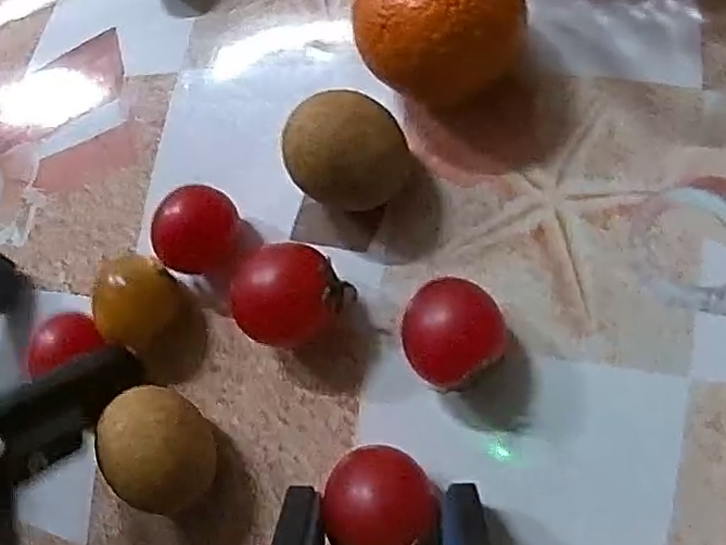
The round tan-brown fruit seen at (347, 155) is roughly 2.6 cm across.
